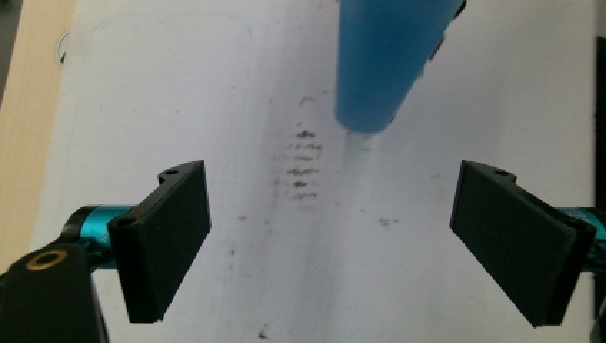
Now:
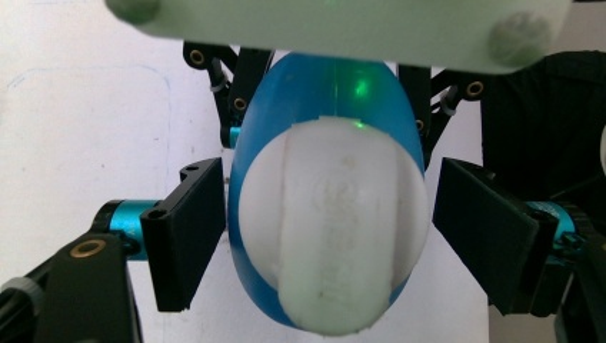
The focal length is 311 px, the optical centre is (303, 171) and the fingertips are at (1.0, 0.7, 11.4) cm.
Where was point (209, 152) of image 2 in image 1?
[287, 103]
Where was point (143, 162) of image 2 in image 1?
[218, 109]
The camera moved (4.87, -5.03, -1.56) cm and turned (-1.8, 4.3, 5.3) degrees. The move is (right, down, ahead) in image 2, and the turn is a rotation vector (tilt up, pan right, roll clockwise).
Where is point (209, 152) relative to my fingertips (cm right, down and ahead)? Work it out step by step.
Same point in image 1: (287, 103)
Lens distortion: small
Without the rotation = (287, 103) rotated by (1.8, -4.3, -5.3) degrees = (257, 95)
Parallax in y = 95 − 152 = -57 px
Pixels from centre = 95 − 171 = -76 px
Depth = (focal length × move down − pixels from centre × move ahead) / parallax = (311 × (-5.03) − (-76) × (-1.56)) / (-57) = (-1564.33 − 118.56) / (-57) = -1682.89 / (-57) = 29.5 cm
Right of the camera = (x − centre x) × depth / focal length = (209 − 303) × 29.5 / 311 = -8.9 cm
Down from the camera = (y − centre y) × depth / focal length = (152 − 171) × 29.5 / 311 = -1.8 cm
From the fingertips = (right, down, depth) − fingertips = (-8.9, -1.8, 29.5) − (1.0, 0.7, 11.4) = (-9.9, -2.5, 18.1) cm
Between the fingers? no
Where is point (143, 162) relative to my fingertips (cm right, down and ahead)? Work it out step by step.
Same point in image 1: (218, 109)
Lens distortion: small
Without the rotation = (218, 109) rotated by (1.8, -4.3, -5.3) degrees = (186, 107)
Parallax in y = 107 − 162 = -55 px
Pixels from centre = 107 − 171 = -64 px
Depth = (focal length × move down − pixels from centre × move ahead) / parallax = (311 × (-5.03) − (-64) × (-1.56)) / (-55) = (-1564.33 − 99.84) / (-55) = -1664.17 / (-55) = 30.3 cm
Right of the camera = (x − centre x) × depth / focal length = (143 − 303) × 30.3 / 311 = -15.6 cm
Down from the camera = (y − centre y) × depth / focal length = (162 − 171) × 30.3 / 311 = -0.9 cm
From the fingertips = (right, down, depth) − fingertips = (-15.6, -0.9, 30.3) − (1.0, 0.7, 11.4) = (-16.6, -1.6, 18.9) cm
Between the fingers? no
